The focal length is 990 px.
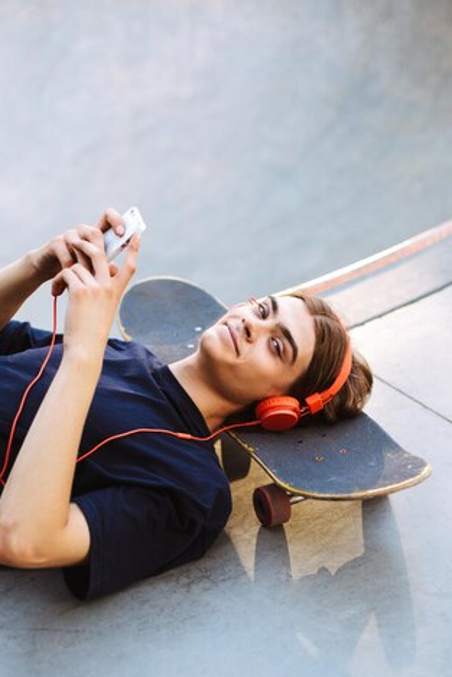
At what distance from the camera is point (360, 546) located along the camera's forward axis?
104 inches

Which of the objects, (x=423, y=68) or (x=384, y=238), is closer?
(x=384, y=238)

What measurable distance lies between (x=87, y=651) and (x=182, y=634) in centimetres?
23

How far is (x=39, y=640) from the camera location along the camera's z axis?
7.58ft

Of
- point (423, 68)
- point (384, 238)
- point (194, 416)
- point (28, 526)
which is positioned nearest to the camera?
point (28, 526)

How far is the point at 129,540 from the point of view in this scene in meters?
2.26

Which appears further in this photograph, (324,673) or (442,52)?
(442,52)

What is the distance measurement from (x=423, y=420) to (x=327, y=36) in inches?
191

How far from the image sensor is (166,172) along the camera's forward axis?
6.48 meters

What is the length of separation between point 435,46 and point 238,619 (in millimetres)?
5484

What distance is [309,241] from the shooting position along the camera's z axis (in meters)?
5.93

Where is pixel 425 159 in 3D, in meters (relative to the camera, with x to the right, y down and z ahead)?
(1.25, -1.12, 6.23)

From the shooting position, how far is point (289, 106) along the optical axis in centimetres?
688

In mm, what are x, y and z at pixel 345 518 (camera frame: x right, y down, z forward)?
(328, 493, 2720)

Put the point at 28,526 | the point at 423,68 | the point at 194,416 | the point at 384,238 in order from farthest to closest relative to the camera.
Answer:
the point at 423,68 > the point at 384,238 > the point at 194,416 > the point at 28,526

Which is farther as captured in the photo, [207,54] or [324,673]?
[207,54]

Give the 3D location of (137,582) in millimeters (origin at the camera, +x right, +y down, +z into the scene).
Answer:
(-220, 609, 2481)

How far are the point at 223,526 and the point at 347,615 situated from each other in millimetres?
371

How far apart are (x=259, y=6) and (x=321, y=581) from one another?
594 cm

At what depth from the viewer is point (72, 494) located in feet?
7.78

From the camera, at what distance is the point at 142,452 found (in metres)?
2.37

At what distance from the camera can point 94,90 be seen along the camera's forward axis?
7013 mm

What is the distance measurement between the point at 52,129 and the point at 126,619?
4.92 m
